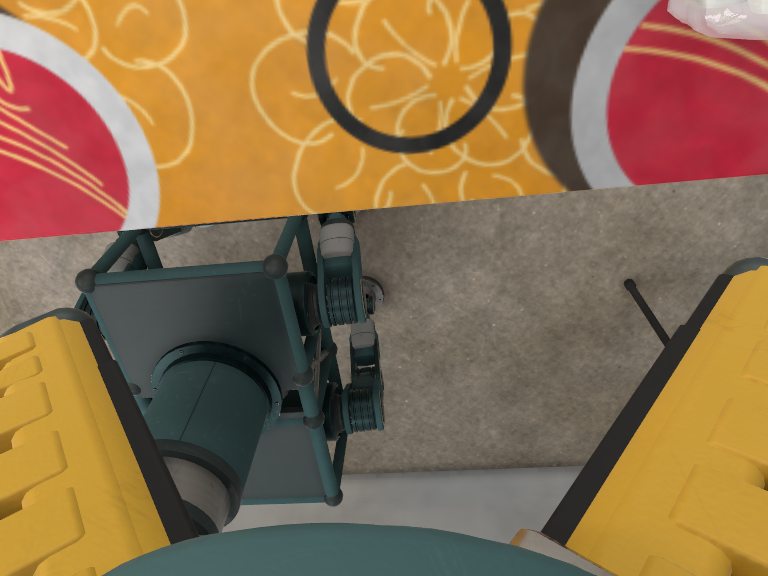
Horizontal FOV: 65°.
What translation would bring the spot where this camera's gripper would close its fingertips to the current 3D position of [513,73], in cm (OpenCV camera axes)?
(8.5, -15.6, 28.4)

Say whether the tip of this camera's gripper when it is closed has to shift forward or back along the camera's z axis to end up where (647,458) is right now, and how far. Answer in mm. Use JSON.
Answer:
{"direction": "back", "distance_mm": 49}

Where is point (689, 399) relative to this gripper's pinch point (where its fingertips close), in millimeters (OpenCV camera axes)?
(36, 2, -43)

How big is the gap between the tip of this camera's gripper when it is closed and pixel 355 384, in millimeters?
1011

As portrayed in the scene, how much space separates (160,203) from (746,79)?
42.7cm

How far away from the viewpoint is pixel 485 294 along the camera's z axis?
1375 millimetres

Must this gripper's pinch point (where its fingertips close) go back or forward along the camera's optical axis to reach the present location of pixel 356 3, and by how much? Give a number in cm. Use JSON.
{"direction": "forward", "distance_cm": 26.6}

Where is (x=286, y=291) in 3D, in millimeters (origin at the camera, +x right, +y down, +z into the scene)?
(-131, 5, 806)

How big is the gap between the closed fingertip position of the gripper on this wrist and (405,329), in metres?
1.328

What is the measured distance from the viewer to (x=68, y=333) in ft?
0.350

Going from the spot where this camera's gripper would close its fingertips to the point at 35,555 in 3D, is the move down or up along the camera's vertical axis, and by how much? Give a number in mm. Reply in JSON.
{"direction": "down", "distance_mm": 18}

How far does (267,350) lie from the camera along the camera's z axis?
857mm

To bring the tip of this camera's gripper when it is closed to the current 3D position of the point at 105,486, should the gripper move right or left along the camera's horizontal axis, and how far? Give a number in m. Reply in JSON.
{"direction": "left", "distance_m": 0.037}

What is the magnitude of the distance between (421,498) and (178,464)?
1.057 meters

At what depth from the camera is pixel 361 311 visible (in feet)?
2.913

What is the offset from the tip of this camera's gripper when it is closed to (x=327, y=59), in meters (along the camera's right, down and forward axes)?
(-0.041, -0.166, 0.286)

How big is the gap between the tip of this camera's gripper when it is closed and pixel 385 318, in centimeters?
131.1

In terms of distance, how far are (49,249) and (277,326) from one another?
837 millimetres

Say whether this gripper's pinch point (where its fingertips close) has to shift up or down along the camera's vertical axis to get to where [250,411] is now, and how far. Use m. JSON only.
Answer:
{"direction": "down", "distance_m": 0.158}

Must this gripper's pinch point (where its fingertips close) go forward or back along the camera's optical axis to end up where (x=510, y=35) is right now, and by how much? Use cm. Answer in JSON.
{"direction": "forward", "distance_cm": 27.1}
